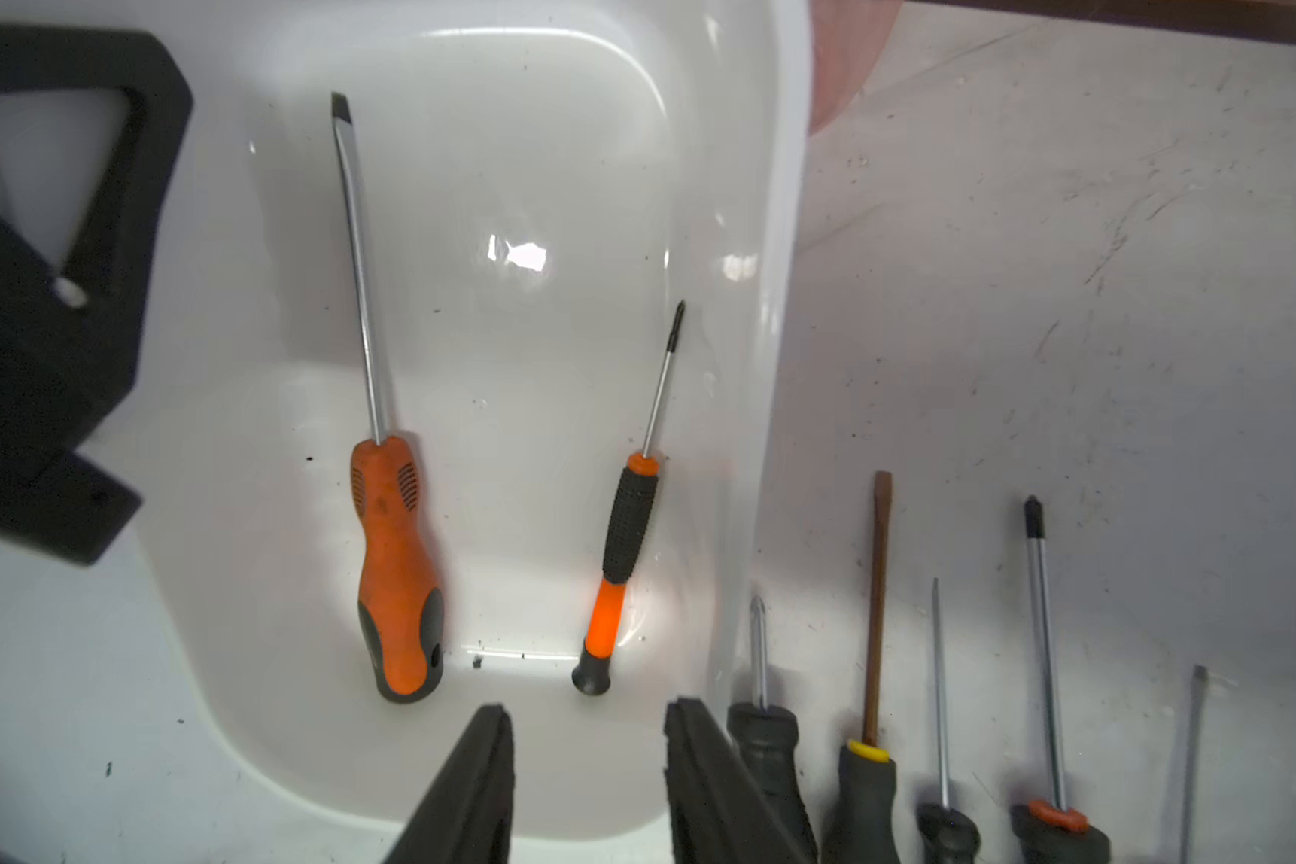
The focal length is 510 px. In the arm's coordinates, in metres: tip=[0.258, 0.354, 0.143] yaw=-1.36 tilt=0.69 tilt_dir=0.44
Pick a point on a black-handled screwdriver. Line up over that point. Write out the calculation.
Black-handled screwdriver: at (762, 725)
Going straight down, the gripper lands at: (640, 641)
Gap right in the picture ≈ 0.044 m
Gap up in the picture ≈ -0.025 m
Picture right, in the arm's axes = (cos(yaw), sin(yaw)) = (cos(-1.36), sin(-1.36)) = (0.209, -0.978)
Picture up, in the arm's axes = (-sin(yaw), cos(yaw)) = (0.978, 0.209)
Move = gap right × picture right + gap up × picture up = 0.044 × (0.209, -0.978) + (-0.025) × (0.978, 0.209) = (-0.015, -0.048) m
New position = tip + move = (0.258, 0.354) + (-0.015, -0.048) = (0.243, 0.306) m
Length of the move = √((-0.015)² + (-0.048)²) = 0.050 m
Lined up before the move (within 0.02 m)? 0.050 ≥ 0.02, so no
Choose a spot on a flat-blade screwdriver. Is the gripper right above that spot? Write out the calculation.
Flat-blade screwdriver: at (1068, 851)
Going straight down, the gripper lands at: (640, 641)
Gap right in the picture ≈ 0.136 m
Gap up in the picture ≈ -0.056 m
Picture right, in the arm's axes = (cos(yaw), sin(yaw)) = (cos(-1.36), sin(-1.36)) = (0.209, -0.978)
Picture up, in the arm's axes = (-sin(yaw), cos(yaw)) = (0.978, 0.209)
Move = gap right × picture right + gap up × picture up = 0.136 × (0.209, -0.978) + (-0.056) × (0.978, 0.209) = (-0.026, -0.145) m
New position = tip + move = (0.258, 0.354) + (-0.026, -0.145) = (0.232, 0.209) m
Length of the move = √((-0.026)² + (-0.145)²) = 0.147 m
Lined up (within 0.02 m)? 0.147 ≥ 0.02, so no
